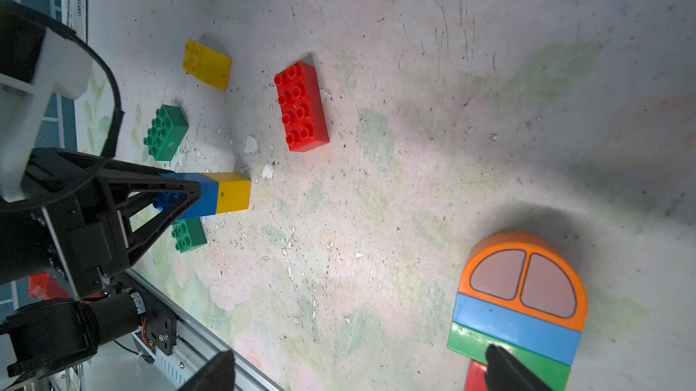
Q1. what's the in-plane offset to the green brick at pixel (165, 133) from the tool tip's line
A1. left: 23.9 cm and up: 1.8 cm

Q2. Advance the TCP 13 cm along its approach direction: would it remain short of the green brick at pixel (165, 133)? Reply YES or NO.
A2. YES

